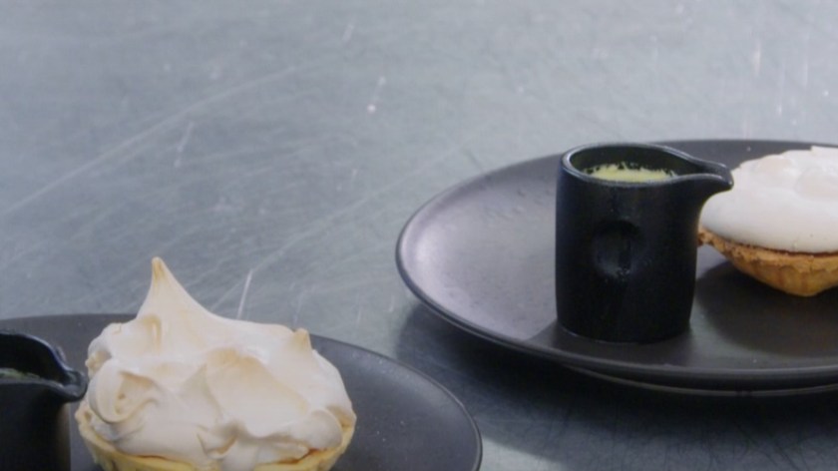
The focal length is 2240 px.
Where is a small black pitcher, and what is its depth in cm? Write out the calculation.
Pixel: (630, 241)
Opposite edges: (609, 339), (650, 146)
Size in the image = sqrt((650 - 609)^2 + (339 - 146)^2) = 197 px
Real size: about 7.6 cm
Depth = focal length * real size / size in the image = 2240 * 7.6 / 197 = 86.4 cm
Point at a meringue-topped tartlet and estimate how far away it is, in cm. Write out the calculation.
Pixel: (209, 404)
Opposite edges: (90, 376), (351, 436)
Size in the image = sqrt((351 - 90)^2 + (436 - 376)^2) = 268 px
Real size: about 9.0 cm
Depth = focal length * real size / size in the image = 2240 * 9.0 / 268 = 75.2 cm
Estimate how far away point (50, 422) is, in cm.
72.4
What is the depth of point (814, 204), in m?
0.914
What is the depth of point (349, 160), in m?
1.175
